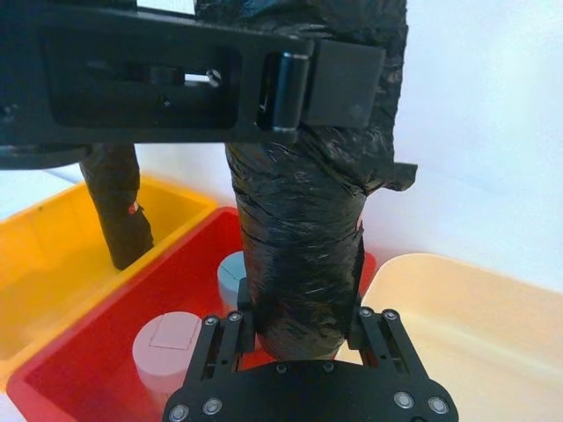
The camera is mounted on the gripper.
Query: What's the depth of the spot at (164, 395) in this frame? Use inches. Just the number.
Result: 8.7
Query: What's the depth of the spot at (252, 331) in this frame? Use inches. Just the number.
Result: 5.2
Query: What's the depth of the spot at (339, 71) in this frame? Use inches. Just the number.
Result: 3.0
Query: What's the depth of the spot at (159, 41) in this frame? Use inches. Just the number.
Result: 2.6
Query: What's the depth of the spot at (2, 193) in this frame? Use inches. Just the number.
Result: 19.6
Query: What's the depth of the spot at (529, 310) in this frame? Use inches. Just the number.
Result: 11.9
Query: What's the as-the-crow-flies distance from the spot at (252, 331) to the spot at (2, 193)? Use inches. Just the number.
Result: 21.3
